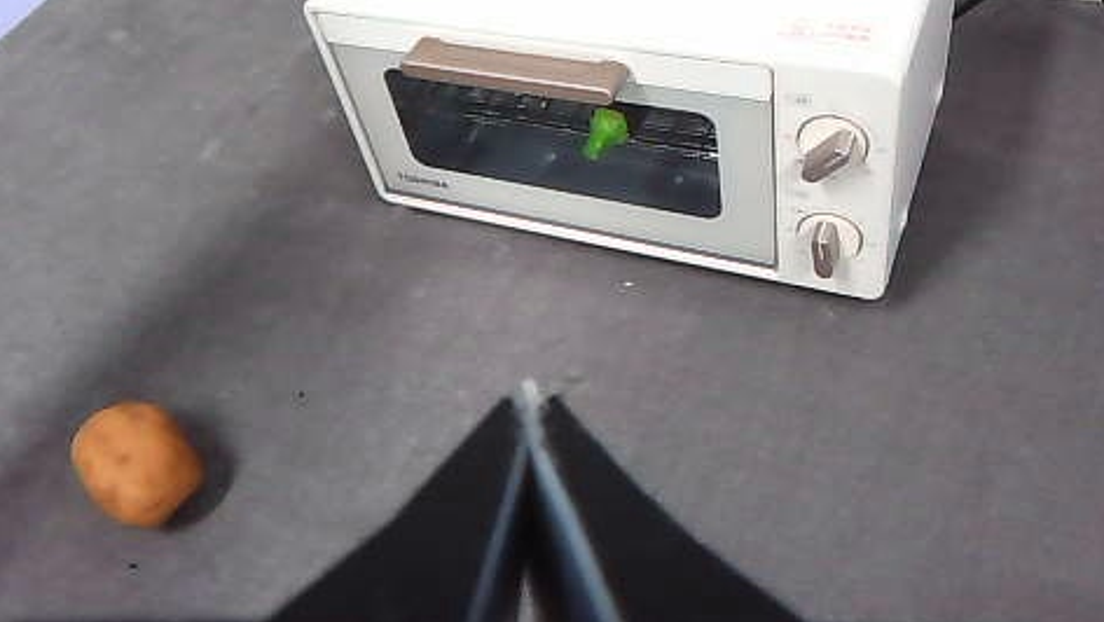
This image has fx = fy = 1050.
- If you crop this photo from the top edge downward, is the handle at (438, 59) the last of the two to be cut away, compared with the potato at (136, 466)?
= no
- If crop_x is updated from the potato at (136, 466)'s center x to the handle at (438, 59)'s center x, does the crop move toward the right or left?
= right
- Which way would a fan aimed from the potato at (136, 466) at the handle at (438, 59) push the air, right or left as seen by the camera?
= right
